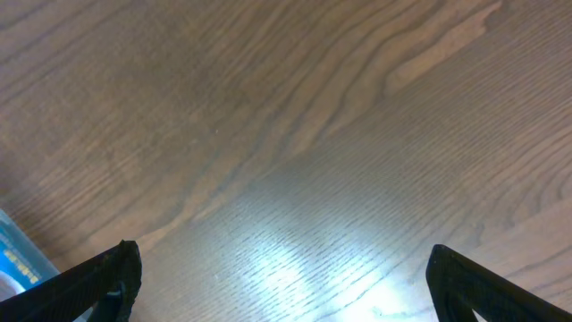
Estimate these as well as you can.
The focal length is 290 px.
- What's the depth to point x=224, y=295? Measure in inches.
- 12.1 inches
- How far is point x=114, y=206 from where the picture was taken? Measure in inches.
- 11.4 inches
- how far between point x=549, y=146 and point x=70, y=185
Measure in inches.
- 18.3 inches
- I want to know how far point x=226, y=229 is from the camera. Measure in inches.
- 11.5 inches
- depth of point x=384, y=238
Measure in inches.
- 11.5 inches
